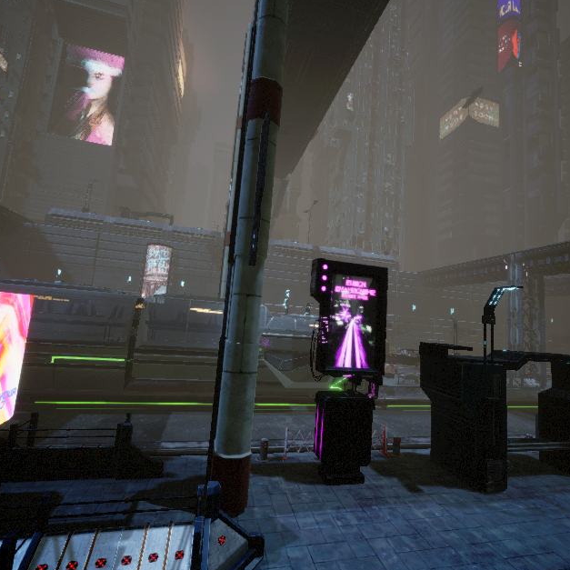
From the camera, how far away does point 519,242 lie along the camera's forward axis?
60747 mm

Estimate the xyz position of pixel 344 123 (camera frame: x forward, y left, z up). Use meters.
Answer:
(57.67, -11.70, 32.02)

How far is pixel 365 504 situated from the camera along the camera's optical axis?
7.02 m

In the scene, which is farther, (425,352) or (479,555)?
(425,352)

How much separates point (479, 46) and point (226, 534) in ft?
324

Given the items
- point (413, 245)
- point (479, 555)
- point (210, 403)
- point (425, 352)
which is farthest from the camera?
point (413, 245)

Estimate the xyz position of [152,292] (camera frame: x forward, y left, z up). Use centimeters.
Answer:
(3207, 1464, -81)

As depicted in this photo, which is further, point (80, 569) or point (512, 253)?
point (512, 253)

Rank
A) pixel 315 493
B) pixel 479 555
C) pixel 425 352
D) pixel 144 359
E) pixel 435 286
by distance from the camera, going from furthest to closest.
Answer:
pixel 435 286
pixel 144 359
pixel 425 352
pixel 315 493
pixel 479 555

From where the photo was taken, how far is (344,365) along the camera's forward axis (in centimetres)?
830

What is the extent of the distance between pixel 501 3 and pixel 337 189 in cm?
6115

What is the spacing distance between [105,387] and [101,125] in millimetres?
66312

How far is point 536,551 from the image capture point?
591 centimetres

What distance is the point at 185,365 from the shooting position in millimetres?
15539

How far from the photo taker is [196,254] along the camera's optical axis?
1306 inches

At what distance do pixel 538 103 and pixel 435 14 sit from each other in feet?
129

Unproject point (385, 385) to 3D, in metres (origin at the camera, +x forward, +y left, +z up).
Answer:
(21.34, -7.34, -7.41)

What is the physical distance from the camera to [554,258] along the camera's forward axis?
24.3 meters

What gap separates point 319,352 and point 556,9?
105 m

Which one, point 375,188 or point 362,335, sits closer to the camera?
point 362,335

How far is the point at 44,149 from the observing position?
4042 centimetres

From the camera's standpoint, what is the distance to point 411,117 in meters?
61.5

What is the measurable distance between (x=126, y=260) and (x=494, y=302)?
1290 inches
